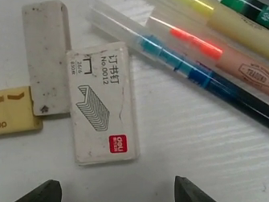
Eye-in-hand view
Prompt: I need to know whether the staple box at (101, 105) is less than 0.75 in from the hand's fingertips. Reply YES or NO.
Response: NO

